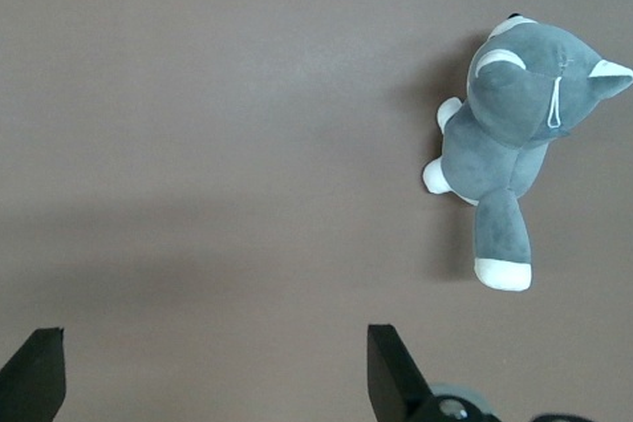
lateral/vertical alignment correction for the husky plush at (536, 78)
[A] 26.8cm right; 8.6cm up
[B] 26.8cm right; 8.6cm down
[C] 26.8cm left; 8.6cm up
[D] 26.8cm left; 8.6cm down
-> A
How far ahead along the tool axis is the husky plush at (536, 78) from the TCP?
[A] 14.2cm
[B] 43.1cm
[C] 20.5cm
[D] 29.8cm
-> D
